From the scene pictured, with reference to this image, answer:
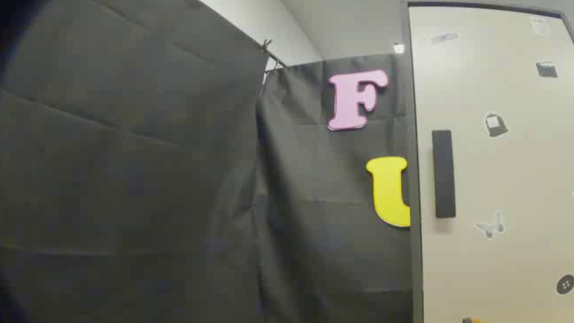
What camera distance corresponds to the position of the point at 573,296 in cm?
22.6

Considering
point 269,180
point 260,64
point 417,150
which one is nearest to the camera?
point 417,150

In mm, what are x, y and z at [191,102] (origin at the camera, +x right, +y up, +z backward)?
(-387, 250, -1032)

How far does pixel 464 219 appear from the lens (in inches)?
14.33

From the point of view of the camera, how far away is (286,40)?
2.404 m

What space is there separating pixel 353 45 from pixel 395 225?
264.0cm

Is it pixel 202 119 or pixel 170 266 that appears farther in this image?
pixel 202 119

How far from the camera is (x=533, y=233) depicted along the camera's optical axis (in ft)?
0.980

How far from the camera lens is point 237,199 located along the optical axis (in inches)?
44.94

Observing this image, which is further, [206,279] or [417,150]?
[206,279]

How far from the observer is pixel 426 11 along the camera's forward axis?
0.478 metres

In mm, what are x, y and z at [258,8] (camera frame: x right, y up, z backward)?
(-358, 1379, -2000)

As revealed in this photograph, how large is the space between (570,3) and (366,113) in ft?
7.463

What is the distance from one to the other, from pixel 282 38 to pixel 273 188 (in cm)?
179.3

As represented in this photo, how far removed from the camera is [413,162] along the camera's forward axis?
423 mm

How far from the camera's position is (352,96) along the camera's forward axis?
1.282 metres

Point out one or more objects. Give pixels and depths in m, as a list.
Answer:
- dark vertical handle (444, 173): 0.359 m
- cabinet door (511, 183): 0.338 m

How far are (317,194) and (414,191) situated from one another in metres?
0.732
